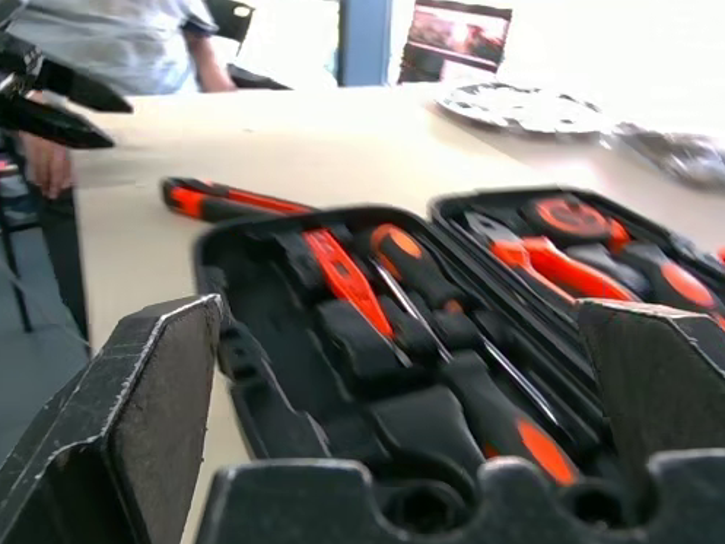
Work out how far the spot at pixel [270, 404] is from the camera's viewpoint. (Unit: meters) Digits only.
0.22

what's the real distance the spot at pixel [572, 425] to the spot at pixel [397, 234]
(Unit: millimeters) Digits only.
154

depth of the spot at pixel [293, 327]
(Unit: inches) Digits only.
11

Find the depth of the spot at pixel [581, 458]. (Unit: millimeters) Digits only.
222

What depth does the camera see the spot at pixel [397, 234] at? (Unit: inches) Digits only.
13

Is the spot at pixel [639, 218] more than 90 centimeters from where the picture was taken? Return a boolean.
false

